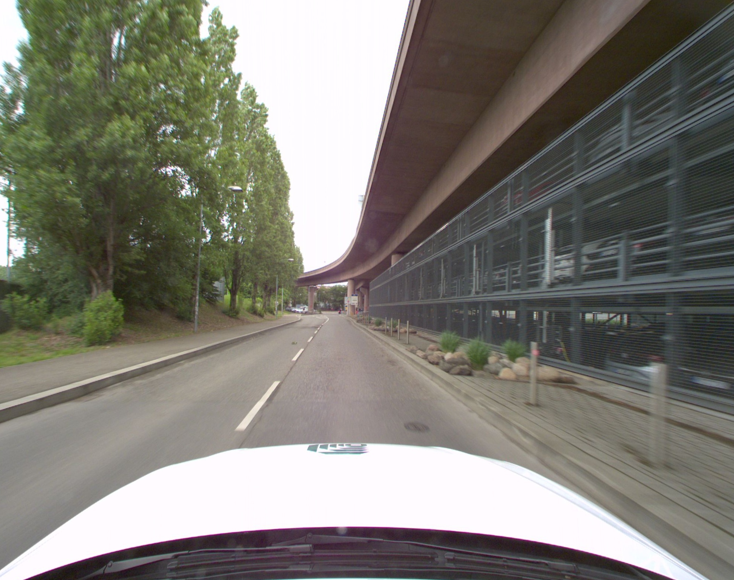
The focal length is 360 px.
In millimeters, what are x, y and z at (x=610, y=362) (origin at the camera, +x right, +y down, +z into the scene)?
(4912, 1485, 7920)

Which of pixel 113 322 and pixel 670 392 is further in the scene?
pixel 113 322

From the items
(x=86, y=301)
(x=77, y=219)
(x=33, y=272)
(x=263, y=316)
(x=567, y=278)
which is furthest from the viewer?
(x=263, y=316)

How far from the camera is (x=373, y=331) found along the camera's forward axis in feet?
68.2

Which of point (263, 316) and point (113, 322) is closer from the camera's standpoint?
point (113, 322)

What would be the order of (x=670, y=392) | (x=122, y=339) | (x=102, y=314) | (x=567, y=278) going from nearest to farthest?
(x=670, y=392), (x=567, y=278), (x=102, y=314), (x=122, y=339)

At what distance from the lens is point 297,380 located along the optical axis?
7511 mm

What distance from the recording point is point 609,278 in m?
8.36

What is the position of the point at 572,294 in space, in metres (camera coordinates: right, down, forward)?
(4.83, 0.13, 9.21)

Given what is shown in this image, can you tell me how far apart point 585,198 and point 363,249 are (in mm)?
51186

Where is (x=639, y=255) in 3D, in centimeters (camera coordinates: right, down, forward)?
(502, -63, 737)

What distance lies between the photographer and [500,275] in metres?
13.1

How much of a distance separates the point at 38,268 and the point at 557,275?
21.9 m

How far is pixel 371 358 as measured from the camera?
11.0 metres

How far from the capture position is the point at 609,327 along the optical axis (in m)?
7.99

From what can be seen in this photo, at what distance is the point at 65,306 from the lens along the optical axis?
678 inches

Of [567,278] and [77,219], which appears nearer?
[567,278]

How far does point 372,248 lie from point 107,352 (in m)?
48.5

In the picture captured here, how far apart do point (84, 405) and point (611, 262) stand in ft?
33.0

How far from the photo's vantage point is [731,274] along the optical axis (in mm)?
5730

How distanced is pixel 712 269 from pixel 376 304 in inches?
1848

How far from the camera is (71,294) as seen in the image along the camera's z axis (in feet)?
54.6

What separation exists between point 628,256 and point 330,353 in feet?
26.6
